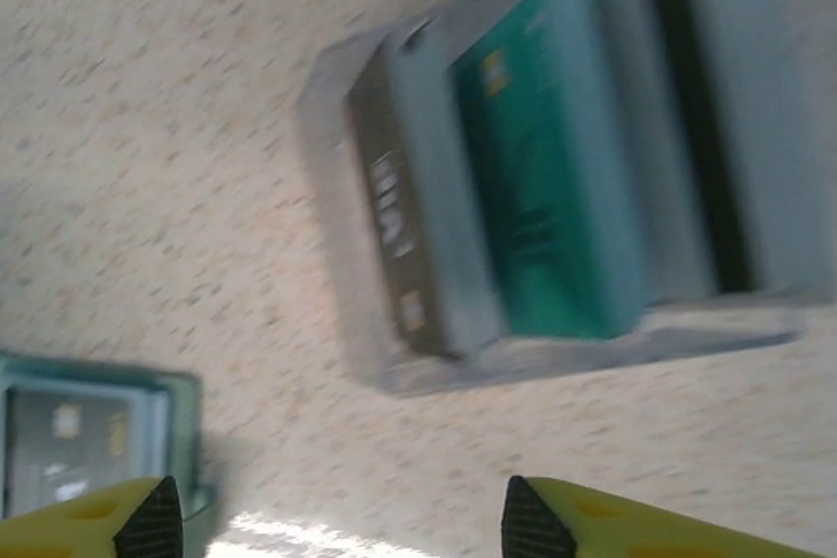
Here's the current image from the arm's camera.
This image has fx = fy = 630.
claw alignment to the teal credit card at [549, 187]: Right by 5.3 centimetres and up by 2.1 centimetres.
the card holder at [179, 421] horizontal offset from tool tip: Left by 5.9 centimetres.
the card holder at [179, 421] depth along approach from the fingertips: 11.8 centimetres.
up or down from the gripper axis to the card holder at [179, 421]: Down.
